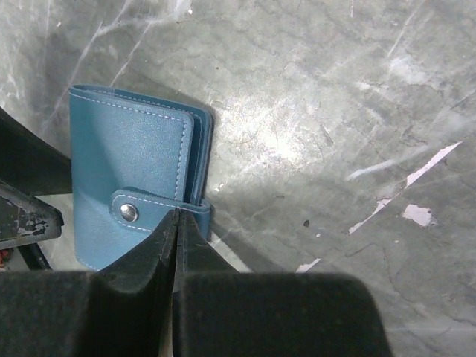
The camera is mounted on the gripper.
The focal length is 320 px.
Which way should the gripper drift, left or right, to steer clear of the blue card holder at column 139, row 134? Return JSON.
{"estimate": "right"}
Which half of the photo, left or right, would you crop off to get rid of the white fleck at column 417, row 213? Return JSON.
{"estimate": "right"}
